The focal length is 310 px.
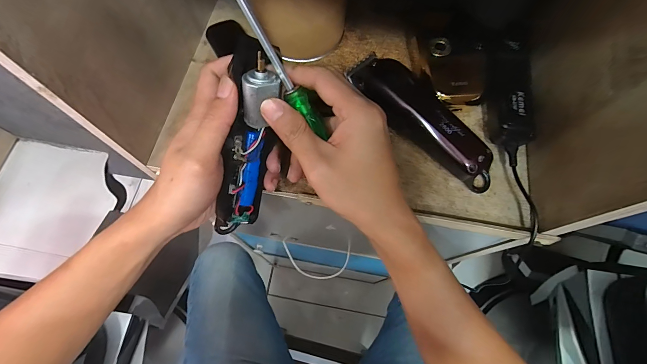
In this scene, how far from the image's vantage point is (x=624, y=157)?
0.679 feet

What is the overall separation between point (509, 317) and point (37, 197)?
1.858 metres

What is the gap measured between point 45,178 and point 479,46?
1648 mm

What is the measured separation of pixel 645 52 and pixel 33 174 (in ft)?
5.766

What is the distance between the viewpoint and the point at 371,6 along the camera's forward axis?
0.373m

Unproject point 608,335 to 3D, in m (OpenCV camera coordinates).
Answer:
(0.538, 0.291, 0.583)

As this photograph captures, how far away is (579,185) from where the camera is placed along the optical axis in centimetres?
24.1

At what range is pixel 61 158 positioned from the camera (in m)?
1.303

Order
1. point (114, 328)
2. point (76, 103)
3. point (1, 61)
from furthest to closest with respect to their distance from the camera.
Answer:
point (114, 328) > point (76, 103) > point (1, 61)

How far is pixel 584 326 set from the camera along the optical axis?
0.627 m

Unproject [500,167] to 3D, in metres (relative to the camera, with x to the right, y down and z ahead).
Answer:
(0.180, -0.015, 0.313)

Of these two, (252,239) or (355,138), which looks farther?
(252,239)

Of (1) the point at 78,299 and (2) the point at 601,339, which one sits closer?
(1) the point at 78,299

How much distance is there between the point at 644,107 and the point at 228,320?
0.607m

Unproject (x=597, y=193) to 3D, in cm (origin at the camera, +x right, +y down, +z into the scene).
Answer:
(19.8, 0.9, 22.3)

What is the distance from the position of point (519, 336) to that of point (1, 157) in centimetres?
199.3

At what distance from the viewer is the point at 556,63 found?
0.299 metres

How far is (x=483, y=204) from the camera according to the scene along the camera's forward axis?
298 mm

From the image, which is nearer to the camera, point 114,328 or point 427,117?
point 427,117

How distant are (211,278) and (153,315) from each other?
0.474 meters

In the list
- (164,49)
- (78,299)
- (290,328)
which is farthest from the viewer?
(290,328)

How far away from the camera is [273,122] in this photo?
0.236 m

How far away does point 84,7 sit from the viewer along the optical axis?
0.209 metres
